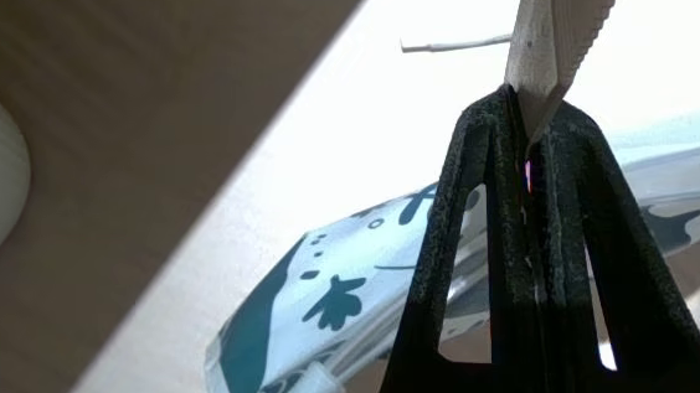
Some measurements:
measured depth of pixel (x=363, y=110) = 35 centimeters
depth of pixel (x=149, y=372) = 33 centimeters
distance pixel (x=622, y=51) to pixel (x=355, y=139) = 13 centimeters
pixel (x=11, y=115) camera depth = 37 centimeters
